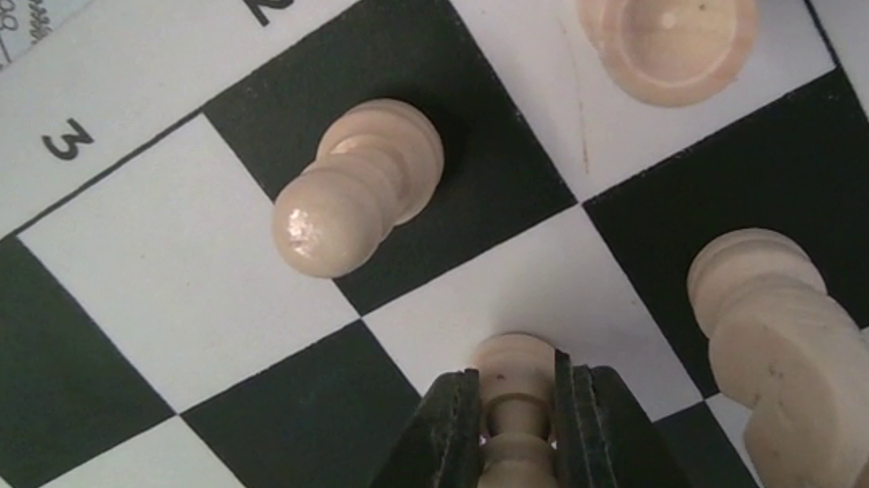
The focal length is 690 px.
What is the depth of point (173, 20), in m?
0.09
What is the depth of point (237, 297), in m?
0.10
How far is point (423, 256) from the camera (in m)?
0.10
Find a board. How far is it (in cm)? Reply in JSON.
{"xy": [107, 384], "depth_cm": 11.0}
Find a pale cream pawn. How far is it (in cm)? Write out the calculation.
Position in the image: (363, 189)
Opposite edges: (317, 151), (392, 226)
Size in pixels = sqrt((392 - 317)^2 + (226 - 151)^2) = 106 px
True size ≈ 1.2 cm
Depth = focal length * true size / size in pixels = 690 * 1.2 / 106 = 7.8 cm
